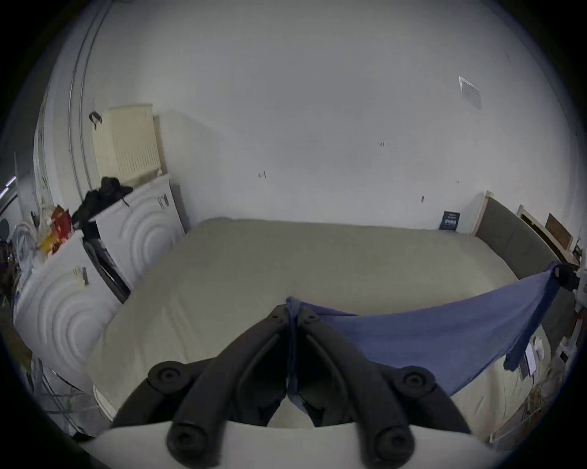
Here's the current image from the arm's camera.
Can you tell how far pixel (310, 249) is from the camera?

Looks like 78.5 cm.

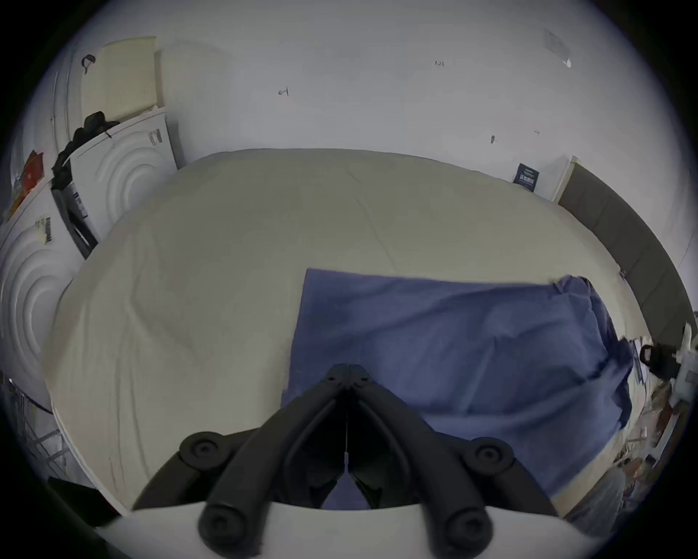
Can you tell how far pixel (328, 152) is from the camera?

Looks like 72.0 cm.

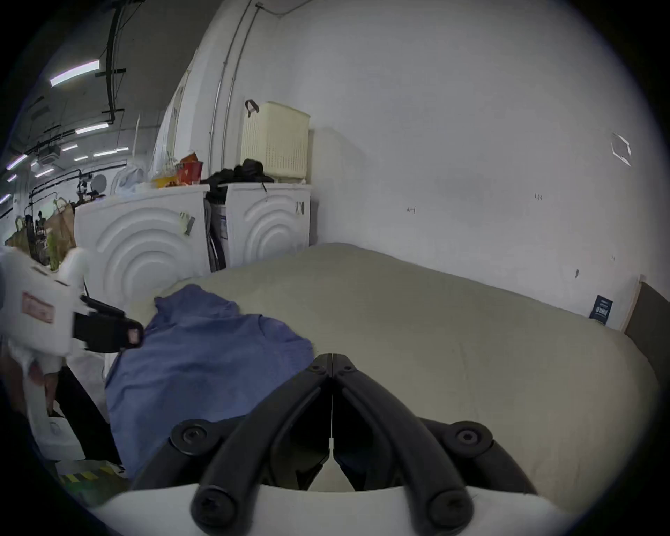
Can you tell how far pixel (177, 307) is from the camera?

Looks like 42.5 cm.

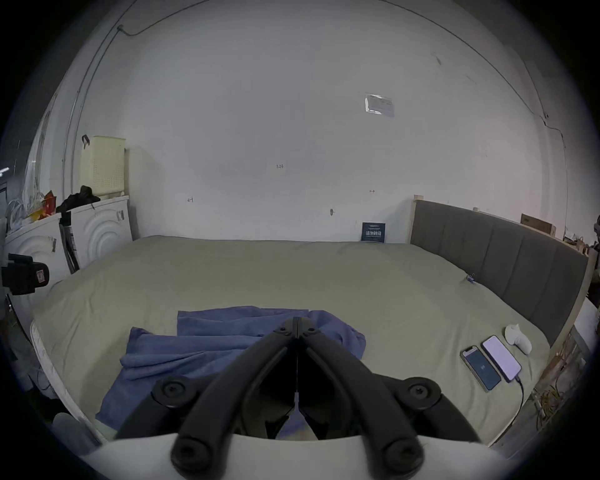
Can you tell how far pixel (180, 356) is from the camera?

Looks like 25.6 cm.

